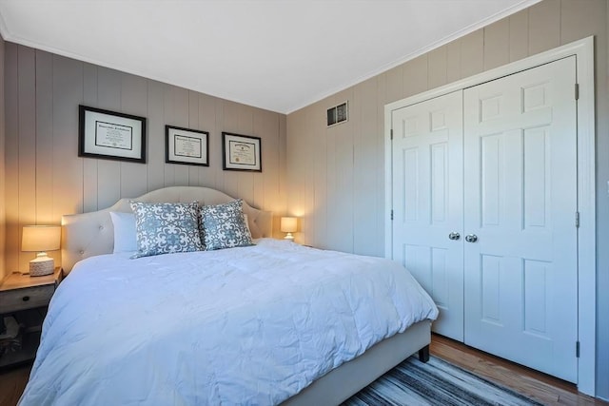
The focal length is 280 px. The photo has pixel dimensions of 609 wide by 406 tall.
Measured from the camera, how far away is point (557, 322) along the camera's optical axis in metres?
1.81

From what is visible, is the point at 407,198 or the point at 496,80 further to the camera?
the point at 407,198

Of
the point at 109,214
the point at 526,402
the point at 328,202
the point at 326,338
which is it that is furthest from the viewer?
the point at 328,202

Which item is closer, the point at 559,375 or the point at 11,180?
the point at 559,375

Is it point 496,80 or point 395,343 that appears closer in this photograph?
point 395,343

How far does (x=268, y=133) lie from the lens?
3.97 m

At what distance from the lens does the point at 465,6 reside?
195 centimetres

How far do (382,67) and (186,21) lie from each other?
5.85 feet

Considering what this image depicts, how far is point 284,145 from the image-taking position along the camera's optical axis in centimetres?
413

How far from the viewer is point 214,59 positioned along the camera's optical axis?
2631mm

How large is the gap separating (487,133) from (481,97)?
29 cm

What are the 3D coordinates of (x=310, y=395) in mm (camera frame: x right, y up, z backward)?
(28, -882, -1299)

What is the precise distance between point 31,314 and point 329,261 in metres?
2.53

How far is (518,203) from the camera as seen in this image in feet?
6.49

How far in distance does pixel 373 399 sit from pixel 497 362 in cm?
105

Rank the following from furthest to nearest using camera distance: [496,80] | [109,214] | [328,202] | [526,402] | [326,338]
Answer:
[328,202] > [109,214] > [496,80] > [526,402] > [326,338]

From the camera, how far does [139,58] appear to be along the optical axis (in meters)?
2.61

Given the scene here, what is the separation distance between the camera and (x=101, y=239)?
2.56m

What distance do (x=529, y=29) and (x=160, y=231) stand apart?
310 cm

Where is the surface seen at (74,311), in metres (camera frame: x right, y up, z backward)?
(-0.96, -0.45, -1.18)

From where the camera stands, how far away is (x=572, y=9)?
176 centimetres

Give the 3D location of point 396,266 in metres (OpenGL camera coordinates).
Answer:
(0.63, -0.44, -1.95)

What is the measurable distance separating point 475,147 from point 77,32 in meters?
3.24
